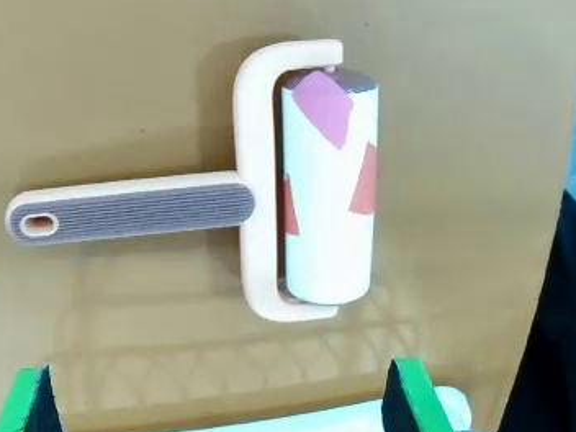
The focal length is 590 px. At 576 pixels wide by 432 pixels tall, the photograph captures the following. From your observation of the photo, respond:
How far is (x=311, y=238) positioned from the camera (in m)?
0.26

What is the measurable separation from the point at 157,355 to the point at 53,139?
0.429 ft

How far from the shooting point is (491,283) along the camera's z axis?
36.2 cm

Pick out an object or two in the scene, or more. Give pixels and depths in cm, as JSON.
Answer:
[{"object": "lint roller", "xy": [254, 197], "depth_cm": 26.7}, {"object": "white-and-pink roll", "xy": [328, 189], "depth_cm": 25.2}]

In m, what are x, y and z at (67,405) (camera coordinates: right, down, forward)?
(-0.122, 0.107, 0.307)

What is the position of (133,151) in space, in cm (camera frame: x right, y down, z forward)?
(-7.1, -3.0, 26.5)

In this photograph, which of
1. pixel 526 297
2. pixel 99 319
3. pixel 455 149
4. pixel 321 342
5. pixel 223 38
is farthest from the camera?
pixel 526 297

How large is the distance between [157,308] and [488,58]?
220 millimetres

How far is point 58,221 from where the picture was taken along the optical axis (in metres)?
0.25

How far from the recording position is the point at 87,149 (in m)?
0.26

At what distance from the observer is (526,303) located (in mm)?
378

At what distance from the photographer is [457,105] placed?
0.31 metres

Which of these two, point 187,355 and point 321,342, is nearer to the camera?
point 187,355

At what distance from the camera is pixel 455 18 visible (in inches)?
11.30

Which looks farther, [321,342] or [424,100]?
[321,342]

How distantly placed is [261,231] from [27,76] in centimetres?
12.8

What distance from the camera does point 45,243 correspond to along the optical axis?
248 mm

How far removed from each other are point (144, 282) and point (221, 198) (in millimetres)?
66
